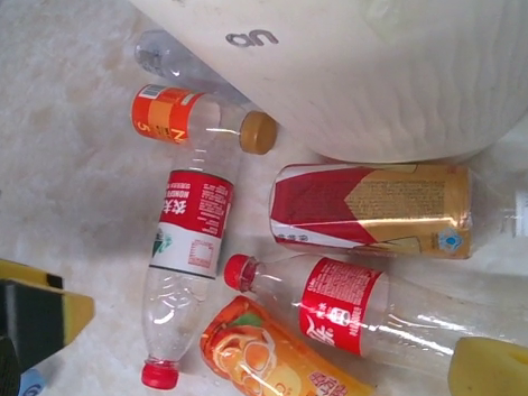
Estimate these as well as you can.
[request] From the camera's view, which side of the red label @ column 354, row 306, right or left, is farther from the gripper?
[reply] Right.
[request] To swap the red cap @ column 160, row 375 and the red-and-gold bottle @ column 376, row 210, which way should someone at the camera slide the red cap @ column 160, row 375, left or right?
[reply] Right.
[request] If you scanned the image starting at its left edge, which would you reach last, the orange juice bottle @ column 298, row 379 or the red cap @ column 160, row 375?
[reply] The orange juice bottle.
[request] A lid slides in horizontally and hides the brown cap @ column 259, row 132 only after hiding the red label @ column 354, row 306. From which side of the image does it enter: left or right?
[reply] Right.
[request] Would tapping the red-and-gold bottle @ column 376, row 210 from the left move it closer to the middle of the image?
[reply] No.
